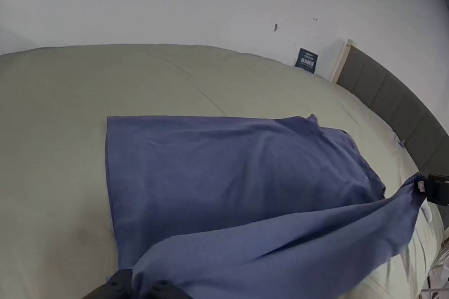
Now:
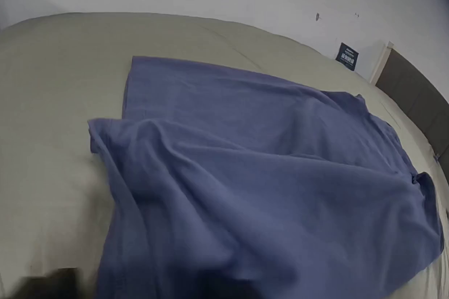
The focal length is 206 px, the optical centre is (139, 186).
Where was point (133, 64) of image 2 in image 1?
[108, 125]
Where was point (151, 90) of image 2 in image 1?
[126, 155]
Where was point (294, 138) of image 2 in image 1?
[244, 182]
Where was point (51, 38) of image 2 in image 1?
[27, 87]
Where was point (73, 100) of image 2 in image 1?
[64, 171]
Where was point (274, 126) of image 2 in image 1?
[227, 174]
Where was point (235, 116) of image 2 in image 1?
[195, 172]
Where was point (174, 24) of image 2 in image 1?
[140, 61]
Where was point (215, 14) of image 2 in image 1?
[177, 39]
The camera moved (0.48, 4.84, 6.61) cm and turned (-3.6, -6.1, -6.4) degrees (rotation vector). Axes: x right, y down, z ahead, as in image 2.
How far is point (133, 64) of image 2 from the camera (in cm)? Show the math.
In image 1: (108, 125)
Lens distortion: too large to triangulate
Depth ≈ 25.5 cm
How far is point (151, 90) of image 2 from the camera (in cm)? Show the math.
In image 1: (126, 155)
Lens distortion: too large to triangulate
Depth ≈ 22.0 cm
